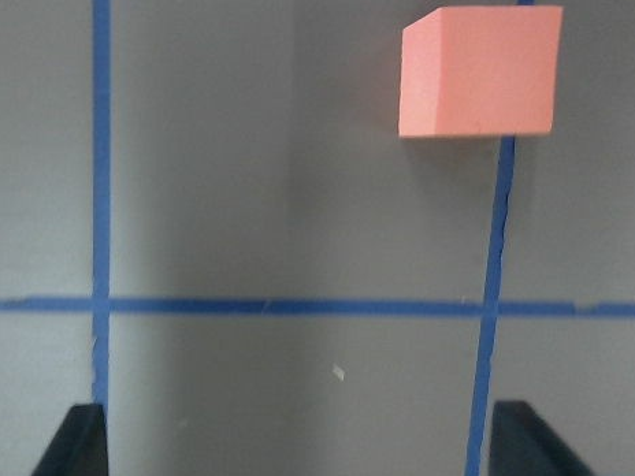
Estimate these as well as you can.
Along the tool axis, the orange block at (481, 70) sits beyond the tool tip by 18.2 cm.
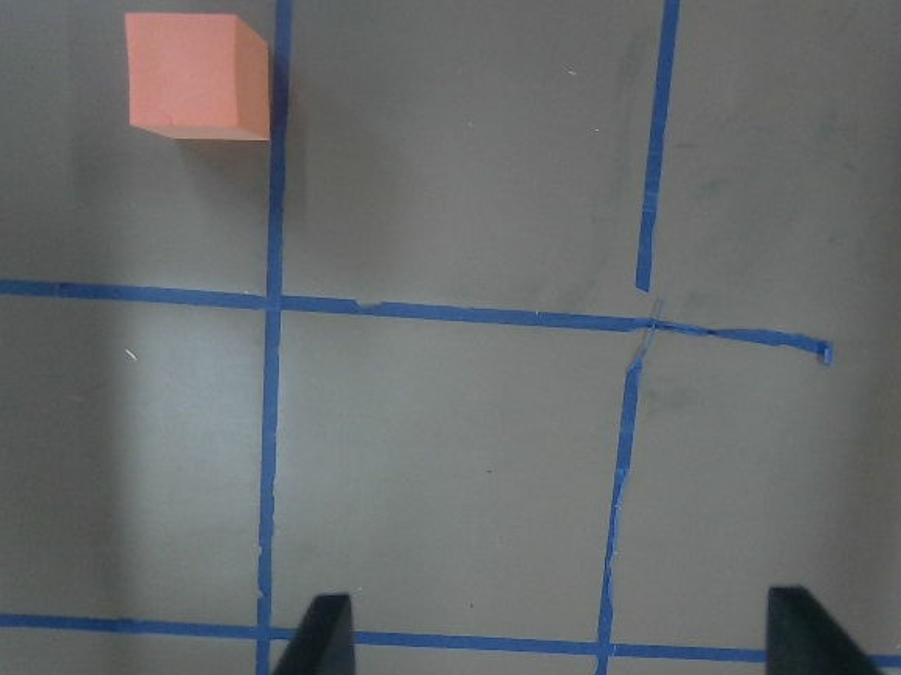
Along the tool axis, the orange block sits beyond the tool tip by 26.0 cm.
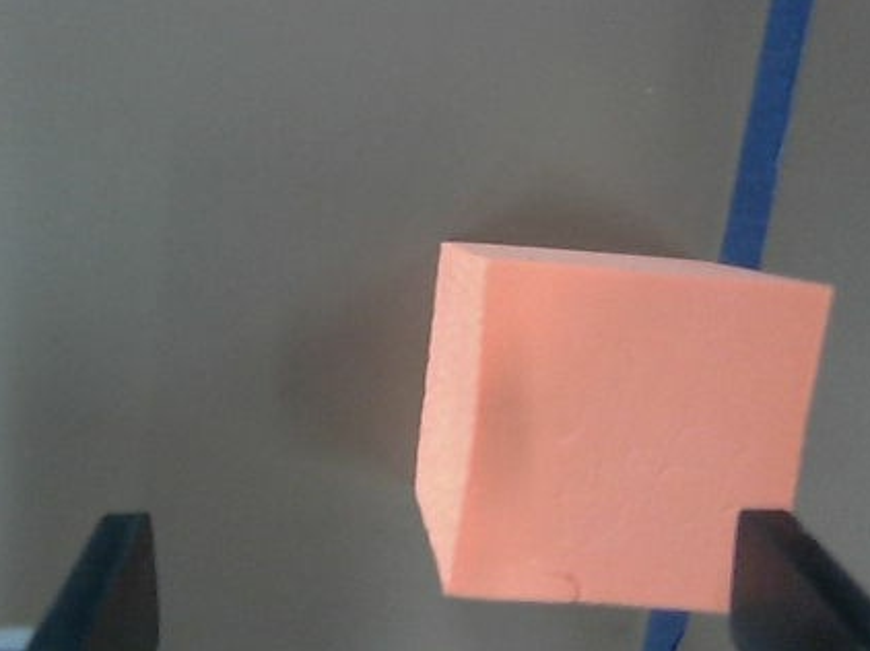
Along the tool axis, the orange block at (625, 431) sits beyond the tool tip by 1.3 cm.
